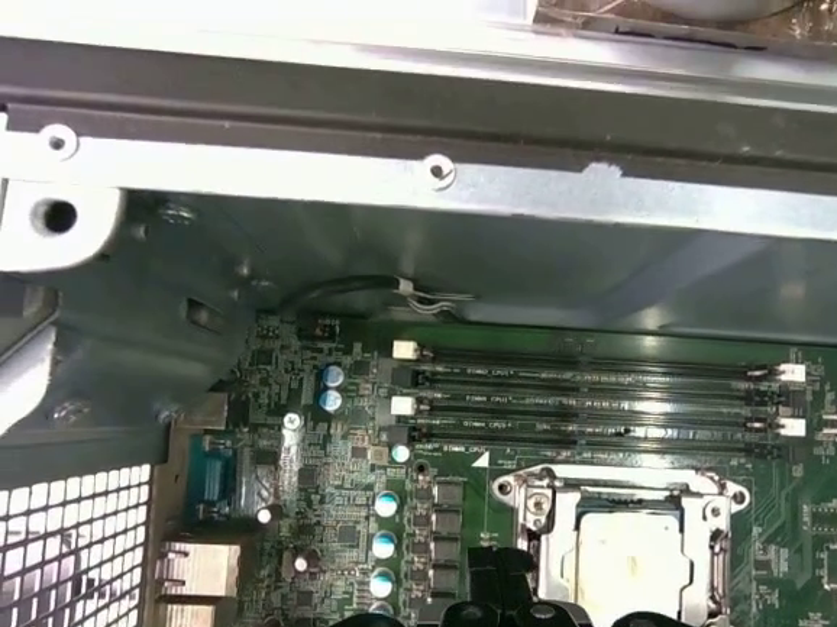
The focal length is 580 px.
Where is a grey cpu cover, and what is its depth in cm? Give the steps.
Position in the image: (711, 558)
Endpoints: (519, 544), (729, 552)
Size in the image = √((729 − 519)² + (552 − 544)²) = 210 px
Actual size ≈ 8.1 cm
Distance = focal length × actual size ÷ size in the image = 580 × 8.1 ÷ 210 = 22.4 cm
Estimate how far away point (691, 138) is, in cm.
7.9
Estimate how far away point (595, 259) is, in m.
0.141
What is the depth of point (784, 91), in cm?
27.5
